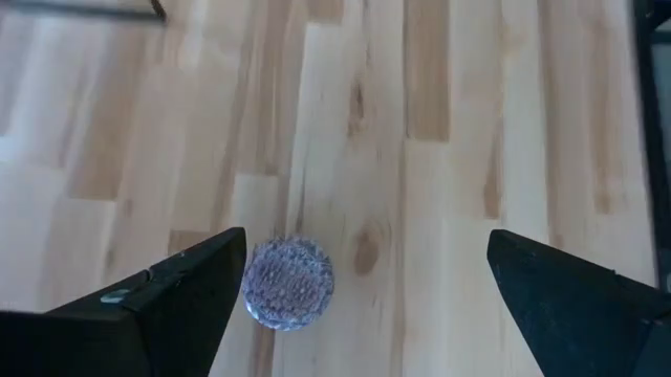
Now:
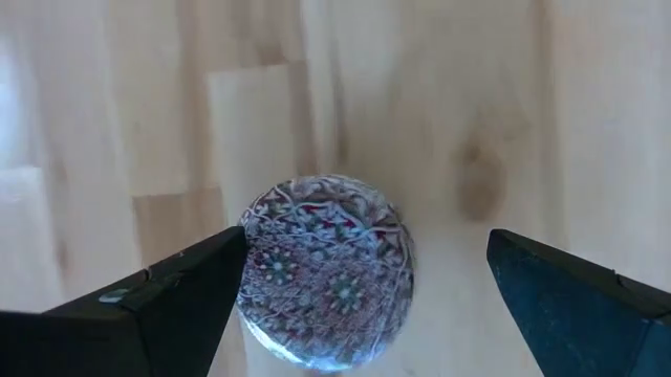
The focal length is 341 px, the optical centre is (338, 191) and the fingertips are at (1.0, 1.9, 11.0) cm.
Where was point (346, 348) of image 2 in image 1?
[300, 316]
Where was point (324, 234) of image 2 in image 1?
[297, 262]
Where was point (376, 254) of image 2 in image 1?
[320, 273]
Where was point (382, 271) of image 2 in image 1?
[321, 281]
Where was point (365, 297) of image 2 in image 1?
[311, 293]
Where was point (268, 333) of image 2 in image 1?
[260, 309]
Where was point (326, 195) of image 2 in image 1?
[301, 244]
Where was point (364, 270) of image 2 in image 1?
[313, 280]
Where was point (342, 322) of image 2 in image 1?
[299, 304]
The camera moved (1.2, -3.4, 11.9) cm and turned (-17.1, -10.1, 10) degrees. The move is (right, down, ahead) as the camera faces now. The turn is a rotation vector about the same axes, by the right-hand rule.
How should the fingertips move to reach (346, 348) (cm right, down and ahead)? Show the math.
Match in image 1: (300, 316)
Lens distortion: small
Corrected for the turn = (300, 316) rotated by (17.1, 10.1, -10) degrees = (373, 209)
Disparity in y = 209 - 348 = -139 px
Pixels from centre = 209 - 191 = 18 px
Depth = (focal length × move down - pixels from centre × move ahead) / disparity = (341 × (-3.4) - 18 × 11.9) / (-139) = (-1159.4 - 214.2) / (-139) = -1373.6 / (-139) = 9.9 cm
Right of the camera = (x - centre x) × depth / focal length = (346 - 338) × 9.9 / 341 = 0.2 cm
Down from the camera = (y - centre y) × depth / focal length = (348 - 191) × 9.9 / 341 = 4.6 cm
From the fingertips = (right, down, depth) - fingertips = (0.2, 4.6, 9.9) - (1.0, 1.9, 11.0) = (-0.8, 2.7, -1.1) cm
If I closed now, would that point be between the fingertips? no
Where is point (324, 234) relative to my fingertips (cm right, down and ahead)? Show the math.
Match in image 1: (297, 262)
Lens distortion: small
Corrected for the turn = (297, 262) rotated by (17.1, 10.1, -10) degrees = (362, 160)
Disparity in y = 160 - 234 = -74 px
Pixels from centre = 160 - 191 = -31 px
Depth = (focal length × move down - pixels from centre × move ahead) / disparity = (341 × (-3.4) - (-31) × 11.9) / (-74) = (-1159.4 - (-368.9)) / (-74) = -790.5 / (-74) = 10.7 cm
Right of the camera = (x - centre x) × depth / focal length = (324 - 338) × 10.7 / 341 = -0.4 cm
Down from the camera = (y - centre y) × depth / focal length = (234 - 191) × 10.7 / 341 = 1.3 cm
From the fingertips = (right, down, depth) - fingertips = (-0.4, 1.3, 10.7) - (1.0, 1.9, 11.0) = (-1.4, -0.6, -0.3) cm
If I closed now, would that point be between the fingertips? yes
